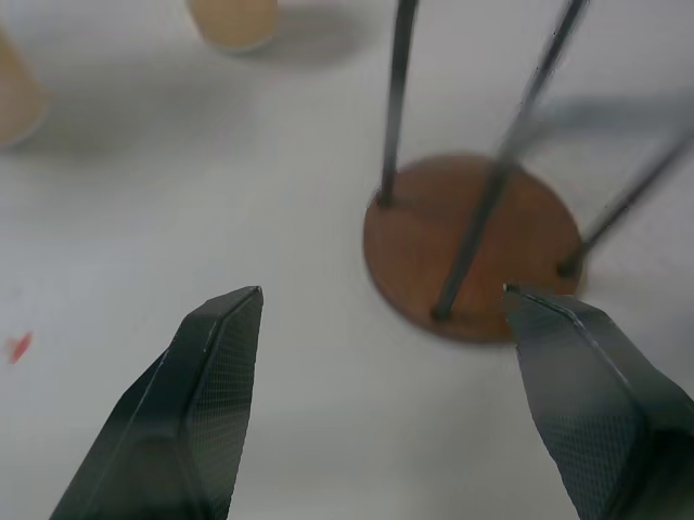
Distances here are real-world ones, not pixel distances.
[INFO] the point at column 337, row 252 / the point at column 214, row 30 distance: 17.1 centimeters
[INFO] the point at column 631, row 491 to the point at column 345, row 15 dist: 32.0 centimeters
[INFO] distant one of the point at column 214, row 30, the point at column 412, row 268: the point at column 214, row 30
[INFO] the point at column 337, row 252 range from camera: 21.6 centimeters
